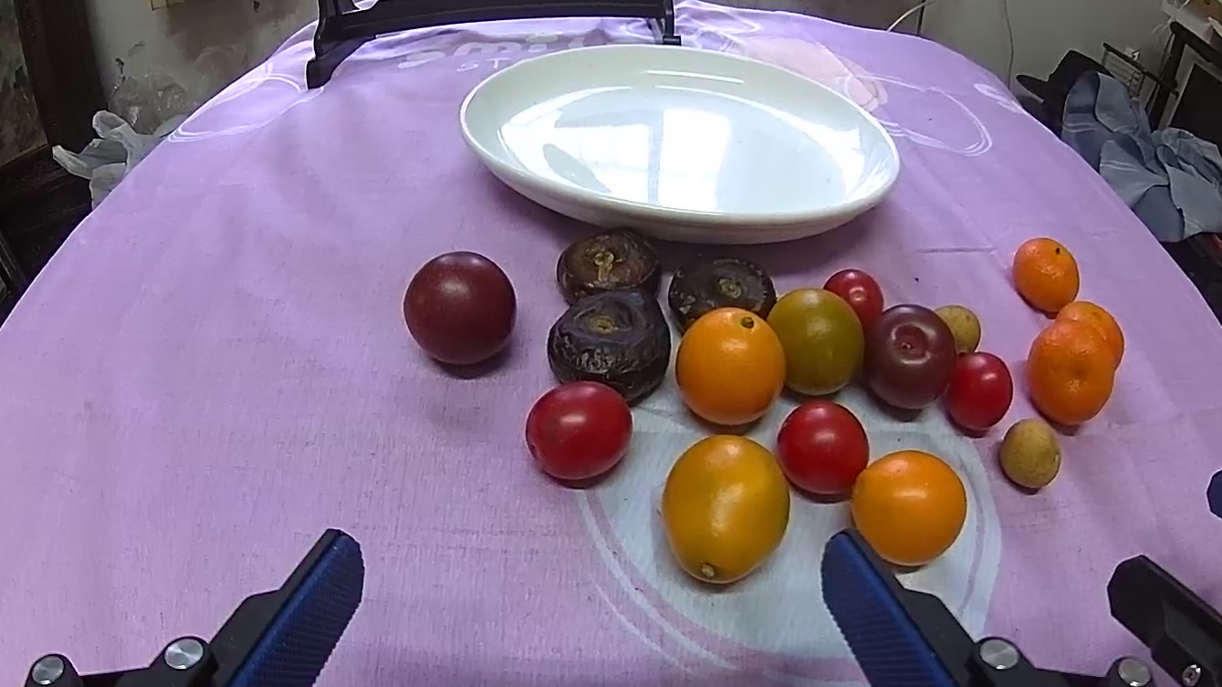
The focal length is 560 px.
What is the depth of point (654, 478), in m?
0.177
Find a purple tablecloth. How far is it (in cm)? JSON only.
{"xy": [235, 347], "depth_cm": 21.3}
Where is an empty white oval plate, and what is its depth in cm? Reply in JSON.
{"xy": [781, 216], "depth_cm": 21.2}
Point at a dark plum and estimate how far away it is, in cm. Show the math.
Position in the image: (459, 307)
Edge pixels: (459, 251), (459, 368)
Apparent size = 368 - 251 = 117 px
Real size ≈ 4.2 cm
Distance = focal length · real size / apparent size = 560 · 4.2 / 117 = 20.1 cm
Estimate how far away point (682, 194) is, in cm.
27.5
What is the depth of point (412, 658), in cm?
13.8
